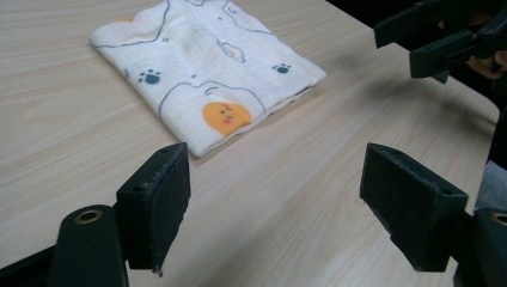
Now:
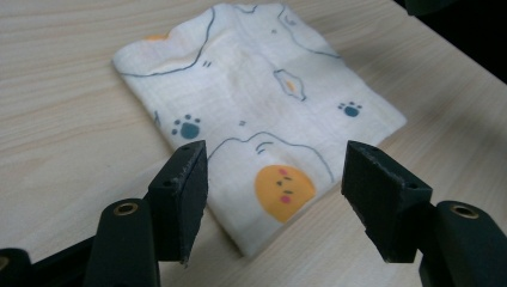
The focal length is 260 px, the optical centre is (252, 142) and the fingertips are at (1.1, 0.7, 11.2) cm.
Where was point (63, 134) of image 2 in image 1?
[54, 87]
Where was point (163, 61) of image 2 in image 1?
[130, 36]
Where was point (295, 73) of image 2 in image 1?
[237, 45]
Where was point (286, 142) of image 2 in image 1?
[227, 87]
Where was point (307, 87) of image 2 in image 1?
[247, 54]
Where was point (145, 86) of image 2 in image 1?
[116, 53]
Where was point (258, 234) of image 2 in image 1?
[205, 140]
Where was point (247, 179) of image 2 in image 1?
[197, 107]
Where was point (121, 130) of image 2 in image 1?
[99, 84]
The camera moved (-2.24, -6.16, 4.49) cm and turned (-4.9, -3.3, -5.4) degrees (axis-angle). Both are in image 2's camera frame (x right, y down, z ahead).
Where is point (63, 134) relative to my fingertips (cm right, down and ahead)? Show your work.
Same point in image 1: (54, 87)
Lens distortion: small
Without the rotation = (54, 87) rotated by (4.9, 3.3, 5.4) degrees = (79, 48)
Parallax in y = 48 - 134 = -86 px
Pixels from centre = 48 - 142 = -94 px
Depth = (focal length × move down - pixels from centre × move ahead) / parallax = (260 × (-6.16) - (-94) × 4.49) / (-86) = (-1601.6 - (-422.06)) / (-86) = -1179.54 / (-86) = 13.7 cm
Right of the camera = (x - centre x) × depth / focal length = (63 - 252) × 13.7 / 260 = -10.0 cm
Down from the camera = (y - centre y) × depth / focal length = (134 - 142) × 13.7 / 260 = -0.4 cm
From the fingertips = (right, down, depth) - fingertips = (-10.0, -0.4, 13.7) - (1.1, 0.7, 11.2) = (-11.1, -1.1, 2.5) cm
Would closing now pinch that exact spot? no
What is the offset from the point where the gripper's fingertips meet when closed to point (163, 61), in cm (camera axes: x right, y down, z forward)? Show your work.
Same point in image 1: (130, 36)
Lens distortion: small
Without the rotation = (130, 36) rotated by (4.9, 3.3, 5.4) degrees = (155, 1)
Parallax in y = 1 - 61 = -60 px
Pixels from centre = 1 - 142 = -141 px
Depth = (focal length × move down - pixels from centre × move ahead) / parallax = (260 × (-6.16) - (-141) × 4.49) / (-60) = (-1601.6 - (-633.09)) / (-60) = -968.51 / (-60) = 16.1 cm
Right of the camera = (x - centre x) × depth / focal length = (163 - 252) × 16.1 / 260 = -5.5 cm
Down from the camera = (y - centre y) × depth / focal length = (61 - 142) × 16.1 / 260 = -5.0 cm
From the fingertips = (right, down, depth) - fingertips = (-5.5, -5.0, 16.1) - (1.1, 0.7, 11.2) = (-6.6, -5.7, 4.9) cm
Would closing now pinch that exact spot? no
